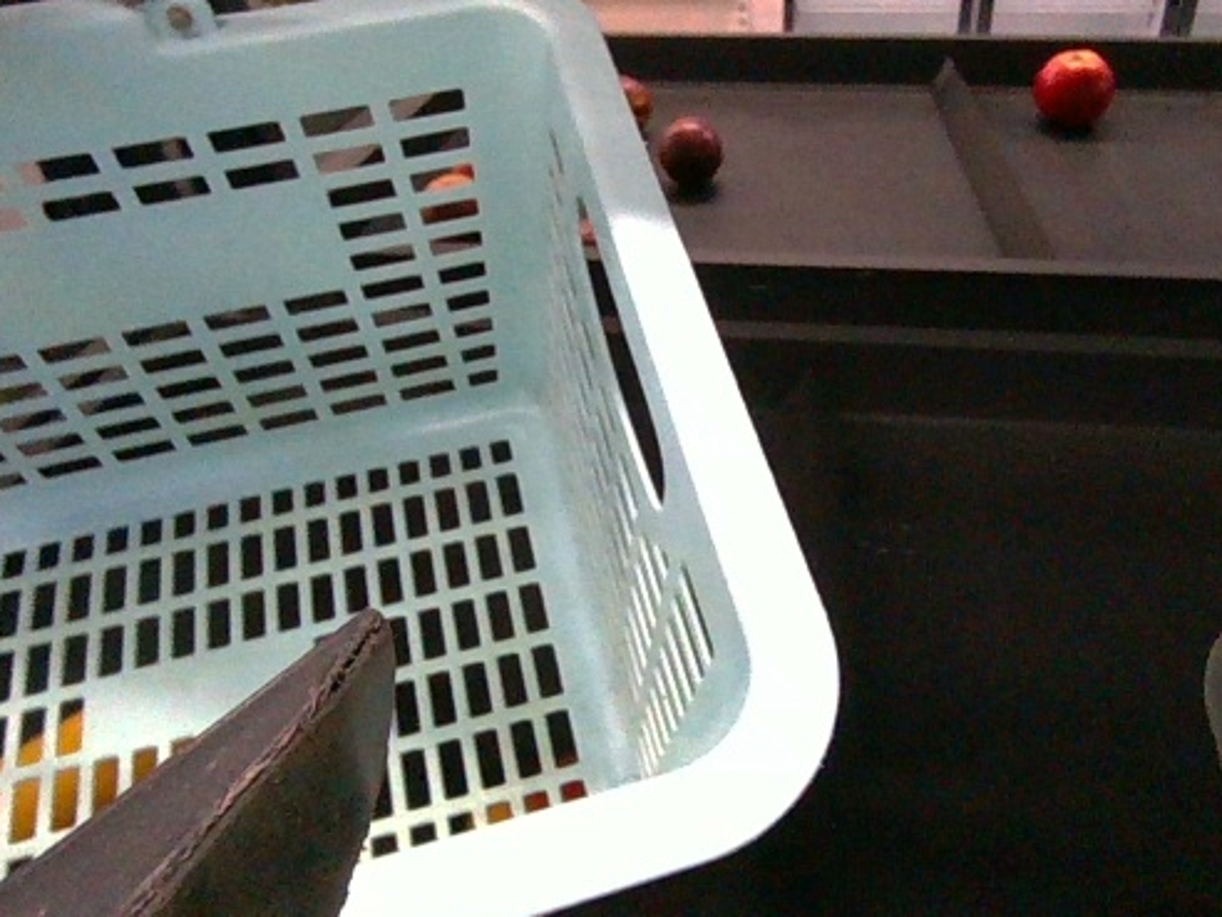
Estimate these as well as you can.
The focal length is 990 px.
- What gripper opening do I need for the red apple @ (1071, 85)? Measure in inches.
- 3.8 in
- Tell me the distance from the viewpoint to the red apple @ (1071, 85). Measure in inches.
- 46.0 in
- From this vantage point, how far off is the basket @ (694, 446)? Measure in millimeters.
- 231 mm
